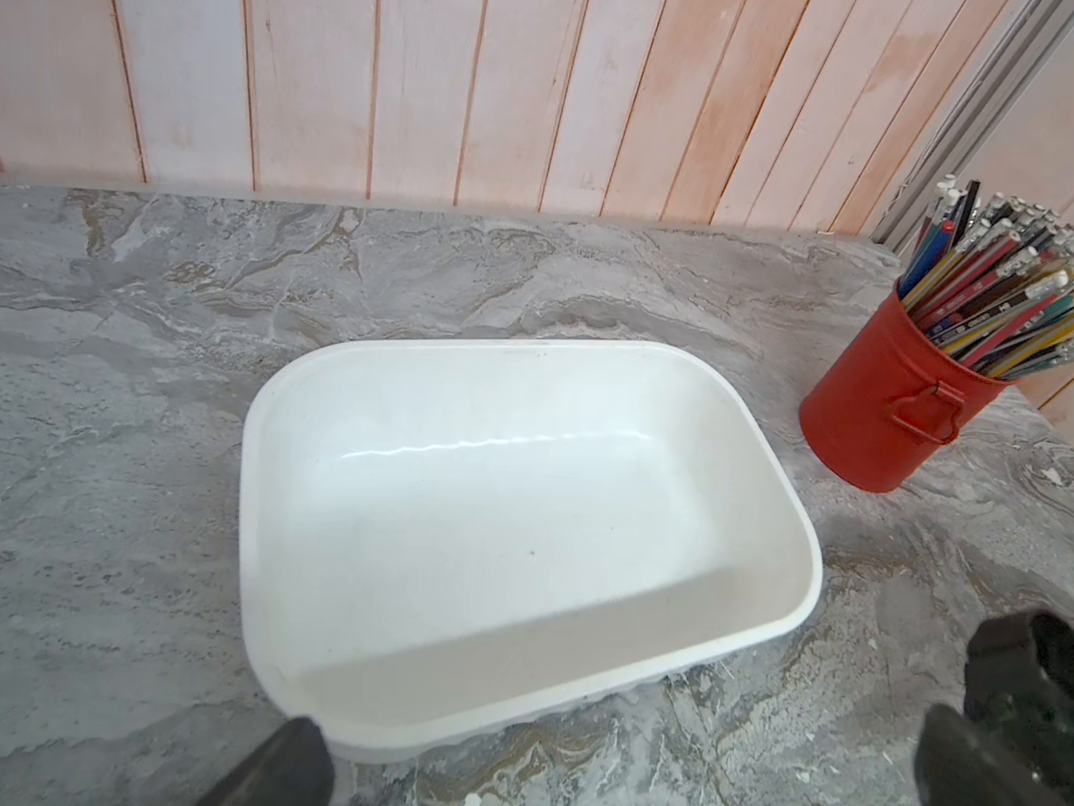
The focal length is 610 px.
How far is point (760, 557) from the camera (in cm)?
31.4
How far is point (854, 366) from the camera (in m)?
0.404
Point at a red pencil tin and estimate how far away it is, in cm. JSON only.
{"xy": [898, 397], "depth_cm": 37.7}
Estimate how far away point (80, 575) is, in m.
0.237
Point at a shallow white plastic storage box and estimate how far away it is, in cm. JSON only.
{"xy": [525, 529], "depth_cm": 31.0}
